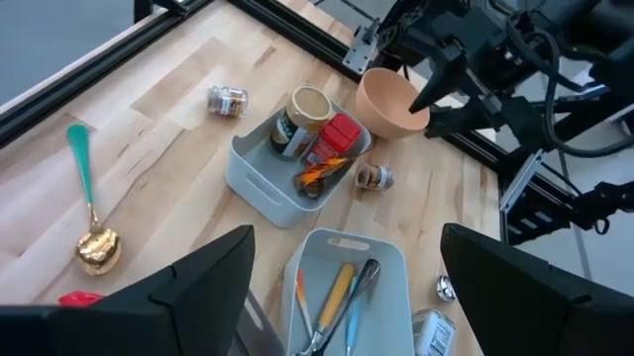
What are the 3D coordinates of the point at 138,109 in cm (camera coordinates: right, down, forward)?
(-25.1, -9.9, 44.0)

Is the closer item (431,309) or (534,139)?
(534,139)

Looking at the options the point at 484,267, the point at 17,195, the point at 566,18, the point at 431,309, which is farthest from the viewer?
the point at 431,309

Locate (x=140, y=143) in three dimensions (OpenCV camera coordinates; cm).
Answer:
(-23.5, -4.9, 41.8)

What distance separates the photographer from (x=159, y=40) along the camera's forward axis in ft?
1.692

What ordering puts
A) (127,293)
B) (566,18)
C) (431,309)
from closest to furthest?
(127,293) < (566,18) < (431,309)

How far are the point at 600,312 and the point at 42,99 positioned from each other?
20.21 inches

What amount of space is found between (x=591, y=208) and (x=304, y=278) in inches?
29.10

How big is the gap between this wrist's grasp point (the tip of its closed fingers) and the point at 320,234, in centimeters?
27.5

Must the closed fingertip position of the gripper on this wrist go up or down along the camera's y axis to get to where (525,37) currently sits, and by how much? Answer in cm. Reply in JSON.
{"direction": "up", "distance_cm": 15.9}

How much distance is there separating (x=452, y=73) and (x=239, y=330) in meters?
0.375

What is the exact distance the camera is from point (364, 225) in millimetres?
507

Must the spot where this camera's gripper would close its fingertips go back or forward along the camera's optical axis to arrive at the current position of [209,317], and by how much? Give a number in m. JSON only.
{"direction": "back", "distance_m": 0.036}

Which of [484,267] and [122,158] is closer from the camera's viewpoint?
[484,267]

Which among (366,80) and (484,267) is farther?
(366,80)

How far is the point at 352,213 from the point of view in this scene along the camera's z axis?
0.510 meters

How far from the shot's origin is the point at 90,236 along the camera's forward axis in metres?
0.334

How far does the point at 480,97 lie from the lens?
13.31 inches

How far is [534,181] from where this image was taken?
776mm

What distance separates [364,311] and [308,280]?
0.086 meters

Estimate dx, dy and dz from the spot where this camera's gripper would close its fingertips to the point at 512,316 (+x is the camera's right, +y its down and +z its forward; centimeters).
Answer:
(3.4, 1.2, -3.6)

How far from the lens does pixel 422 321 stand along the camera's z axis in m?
0.430

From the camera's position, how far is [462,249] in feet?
0.306

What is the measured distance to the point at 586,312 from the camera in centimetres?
5.5

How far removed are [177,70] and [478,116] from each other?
1.434ft

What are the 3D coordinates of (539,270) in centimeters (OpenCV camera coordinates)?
(4.9, 2.0, 7.1)

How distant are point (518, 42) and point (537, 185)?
60.8 cm
